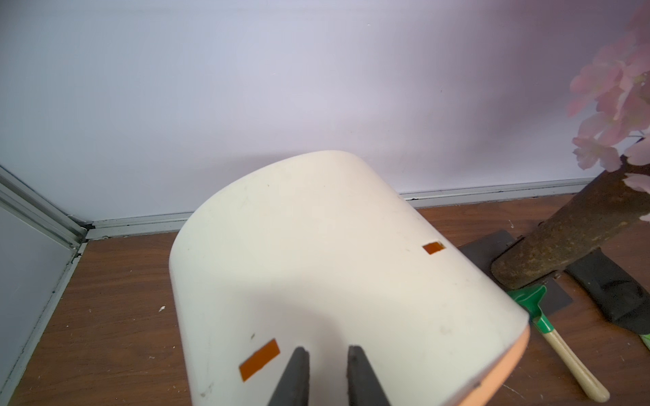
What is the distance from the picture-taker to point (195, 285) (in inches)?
5.65

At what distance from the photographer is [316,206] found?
0.162m

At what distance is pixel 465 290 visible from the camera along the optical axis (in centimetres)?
12.0

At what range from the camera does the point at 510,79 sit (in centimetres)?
33.5

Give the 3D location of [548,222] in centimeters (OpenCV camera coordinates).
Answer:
(28.0, 2.3, 28.7)

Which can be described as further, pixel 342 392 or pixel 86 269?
pixel 86 269

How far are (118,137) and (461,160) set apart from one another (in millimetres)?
555

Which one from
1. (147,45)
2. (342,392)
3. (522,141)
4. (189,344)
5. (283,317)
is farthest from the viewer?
(522,141)

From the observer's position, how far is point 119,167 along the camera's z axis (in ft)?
1.168

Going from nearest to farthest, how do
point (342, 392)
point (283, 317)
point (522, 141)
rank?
point (342, 392) < point (283, 317) < point (522, 141)

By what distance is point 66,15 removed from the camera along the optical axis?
23.2cm

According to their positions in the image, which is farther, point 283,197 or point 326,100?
point 326,100

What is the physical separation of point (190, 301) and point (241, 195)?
7.4 cm

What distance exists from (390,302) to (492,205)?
48.8 centimetres

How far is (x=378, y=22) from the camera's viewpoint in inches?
10.53

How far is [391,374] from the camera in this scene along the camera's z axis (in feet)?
0.282

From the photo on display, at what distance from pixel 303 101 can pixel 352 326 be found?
28.7 cm

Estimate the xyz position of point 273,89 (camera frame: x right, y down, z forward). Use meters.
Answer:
(-0.066, -0.134, 0.304)

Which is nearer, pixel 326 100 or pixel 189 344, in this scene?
pixel 189 344

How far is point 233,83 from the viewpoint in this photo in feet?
0.960

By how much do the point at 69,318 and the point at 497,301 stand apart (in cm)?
52.9

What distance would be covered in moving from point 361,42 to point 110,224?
0.515m

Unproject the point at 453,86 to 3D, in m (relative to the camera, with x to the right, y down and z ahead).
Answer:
(0.179, -0.150, 0.333)
